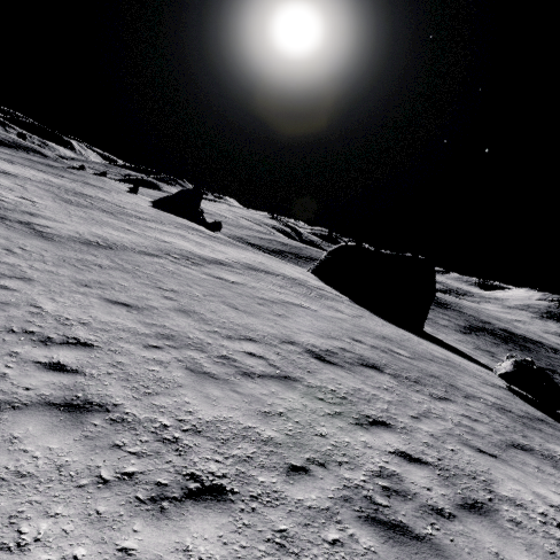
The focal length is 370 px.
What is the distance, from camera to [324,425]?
260 inches

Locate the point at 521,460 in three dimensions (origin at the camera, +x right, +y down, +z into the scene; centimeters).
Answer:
(516, 383, 770)

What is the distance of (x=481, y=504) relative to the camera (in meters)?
5.56

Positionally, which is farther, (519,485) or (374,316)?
(374,316)

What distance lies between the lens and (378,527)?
14.7ft

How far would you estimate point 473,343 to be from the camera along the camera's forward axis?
5634cm

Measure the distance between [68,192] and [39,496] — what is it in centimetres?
3875

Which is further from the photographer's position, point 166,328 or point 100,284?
point 100,284

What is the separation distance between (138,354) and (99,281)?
5.11 m

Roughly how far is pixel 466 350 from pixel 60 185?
168 ft

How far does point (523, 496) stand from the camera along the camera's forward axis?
6.17 meters

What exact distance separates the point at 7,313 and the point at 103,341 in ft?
6.17

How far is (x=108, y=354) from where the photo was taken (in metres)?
6.99

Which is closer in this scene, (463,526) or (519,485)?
(463,526)

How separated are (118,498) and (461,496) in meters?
4.82

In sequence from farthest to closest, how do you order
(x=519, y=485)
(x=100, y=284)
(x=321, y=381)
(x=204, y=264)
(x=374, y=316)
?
(x=374, y=316) → (x=204, y=264) → (x=100, y=284) → (x=321, y=381) → (x=519, y=485)

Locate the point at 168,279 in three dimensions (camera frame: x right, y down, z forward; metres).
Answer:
(-4.15, -0.06, 14.26)

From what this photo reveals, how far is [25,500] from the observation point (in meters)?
3.63

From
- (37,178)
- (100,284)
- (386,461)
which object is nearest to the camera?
(386,461)

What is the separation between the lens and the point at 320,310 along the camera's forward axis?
687 inches

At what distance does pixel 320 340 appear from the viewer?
12338 millimetres

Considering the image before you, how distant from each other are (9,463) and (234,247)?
30.6 meters

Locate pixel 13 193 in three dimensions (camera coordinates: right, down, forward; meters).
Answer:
(-17.23, -5.72, 25.02)
